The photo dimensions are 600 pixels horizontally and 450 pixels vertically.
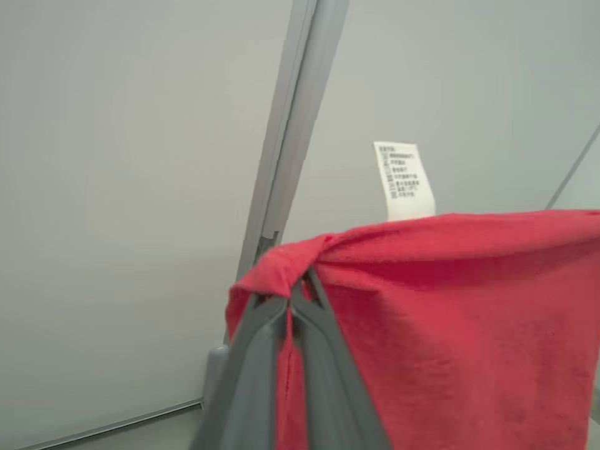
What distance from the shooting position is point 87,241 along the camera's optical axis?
0.365 meters

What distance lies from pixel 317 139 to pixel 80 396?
571 millimetres

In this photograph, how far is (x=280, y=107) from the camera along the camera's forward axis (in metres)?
0.423

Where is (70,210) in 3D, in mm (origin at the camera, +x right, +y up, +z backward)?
(-263, 16, -339)

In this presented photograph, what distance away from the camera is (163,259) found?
0.435 meters

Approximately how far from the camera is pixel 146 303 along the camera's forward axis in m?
0.455

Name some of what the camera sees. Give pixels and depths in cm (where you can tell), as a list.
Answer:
- white care label (404, 181)
- garment (456, 313)
- grey post (294, 125): 44.9 cm

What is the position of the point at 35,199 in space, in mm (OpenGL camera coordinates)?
(-284, 28, -315)

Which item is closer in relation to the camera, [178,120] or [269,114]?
[178,120]

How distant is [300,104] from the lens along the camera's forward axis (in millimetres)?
436

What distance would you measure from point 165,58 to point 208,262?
0.287m

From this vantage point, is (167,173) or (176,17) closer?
(176,17)

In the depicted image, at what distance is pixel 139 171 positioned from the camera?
361 mm

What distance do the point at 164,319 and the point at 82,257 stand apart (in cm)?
17.3

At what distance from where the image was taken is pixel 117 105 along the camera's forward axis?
31.7cm

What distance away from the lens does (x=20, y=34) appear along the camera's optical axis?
0.251 metres

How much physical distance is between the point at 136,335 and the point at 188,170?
288 millimetres
